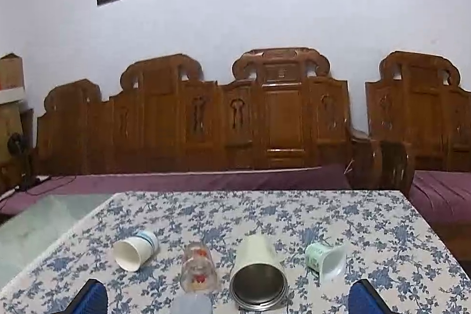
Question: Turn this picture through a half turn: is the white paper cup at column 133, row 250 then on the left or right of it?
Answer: right

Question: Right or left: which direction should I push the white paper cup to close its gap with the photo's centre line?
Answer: right

